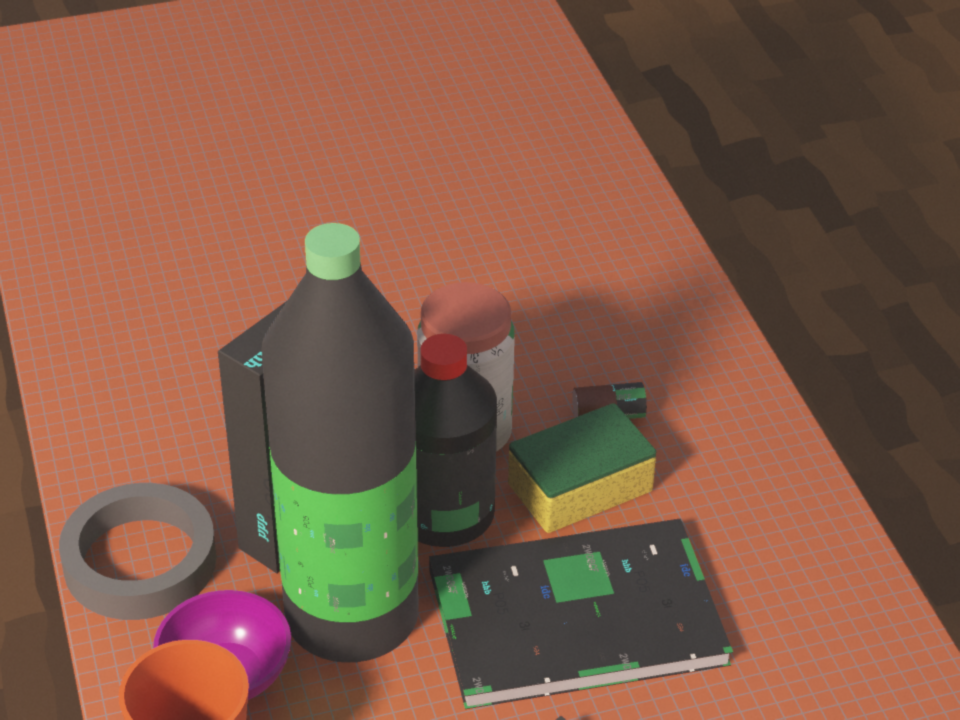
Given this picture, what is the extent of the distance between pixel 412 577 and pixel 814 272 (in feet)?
5.064

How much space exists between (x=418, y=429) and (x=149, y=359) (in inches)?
11.59

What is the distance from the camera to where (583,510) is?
134.1 centimetres

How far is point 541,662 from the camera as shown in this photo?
1239 mm

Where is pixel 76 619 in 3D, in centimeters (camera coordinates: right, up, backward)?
(-26.3, -16.9, -127.9)

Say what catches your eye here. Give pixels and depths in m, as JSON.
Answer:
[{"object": "sponge", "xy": [581, 467], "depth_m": 1.330}]

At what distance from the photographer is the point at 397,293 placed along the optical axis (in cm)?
152.6

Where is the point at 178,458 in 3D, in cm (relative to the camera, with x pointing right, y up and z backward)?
(-21.4, -7.0, -139.0)

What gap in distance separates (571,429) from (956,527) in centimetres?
110.5

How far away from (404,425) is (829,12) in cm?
219.6

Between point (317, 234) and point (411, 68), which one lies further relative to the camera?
point (411, 68)

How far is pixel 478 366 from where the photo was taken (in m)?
1.325

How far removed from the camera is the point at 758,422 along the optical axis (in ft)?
4.668

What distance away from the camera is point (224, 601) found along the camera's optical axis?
1259 millimetres

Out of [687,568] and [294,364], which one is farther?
[687,568]

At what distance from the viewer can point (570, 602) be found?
127.6 centimetres

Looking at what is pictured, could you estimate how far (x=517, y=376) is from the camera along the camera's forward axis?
145.7 centimetres

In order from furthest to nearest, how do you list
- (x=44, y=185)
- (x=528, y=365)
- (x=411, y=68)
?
1. (x=411, y=68)
2. (x=44, y=185)
3. (x=528, y=365)
